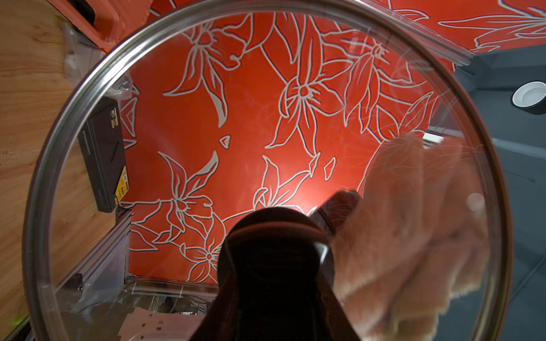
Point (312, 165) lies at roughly 26 in from the camera.
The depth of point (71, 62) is 12 in.
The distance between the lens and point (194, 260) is 29 in.
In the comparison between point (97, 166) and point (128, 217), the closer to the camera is point (97, 166).
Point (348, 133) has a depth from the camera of 25 in.
